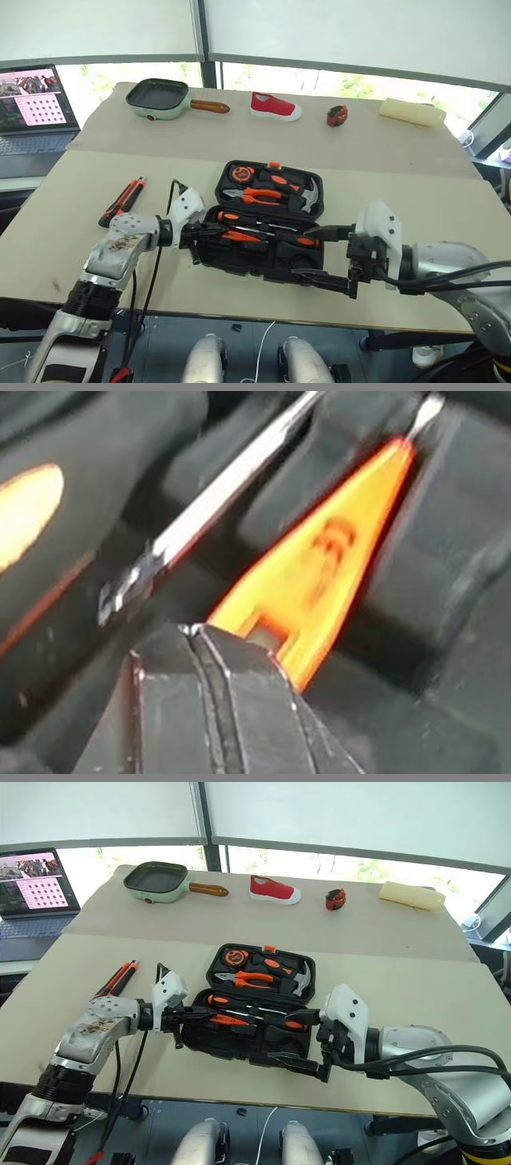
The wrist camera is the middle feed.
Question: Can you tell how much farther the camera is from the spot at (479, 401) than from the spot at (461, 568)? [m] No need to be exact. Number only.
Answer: 0.05

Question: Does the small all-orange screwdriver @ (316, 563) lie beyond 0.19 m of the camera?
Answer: No.

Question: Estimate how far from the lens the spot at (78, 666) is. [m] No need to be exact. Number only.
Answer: 0.12

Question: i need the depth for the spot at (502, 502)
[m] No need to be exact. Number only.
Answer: 0.14

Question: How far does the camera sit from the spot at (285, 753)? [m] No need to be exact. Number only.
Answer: 0.07

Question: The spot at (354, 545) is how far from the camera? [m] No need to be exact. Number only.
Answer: 0.13

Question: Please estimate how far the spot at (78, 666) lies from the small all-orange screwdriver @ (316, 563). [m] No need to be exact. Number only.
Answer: 0.04

